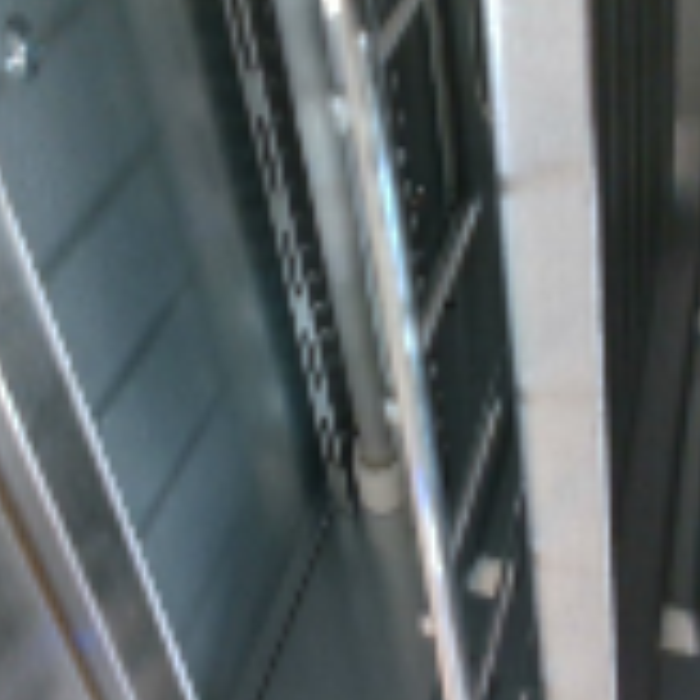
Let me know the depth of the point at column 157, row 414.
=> Approximately 0.164 m.
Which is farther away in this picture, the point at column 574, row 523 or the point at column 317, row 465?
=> The point at column 317, row 465.
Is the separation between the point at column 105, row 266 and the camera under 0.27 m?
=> Yes.
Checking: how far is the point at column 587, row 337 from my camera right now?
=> Approximately 0.093 m.
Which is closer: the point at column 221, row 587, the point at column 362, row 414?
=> The point at column 221, row 587.
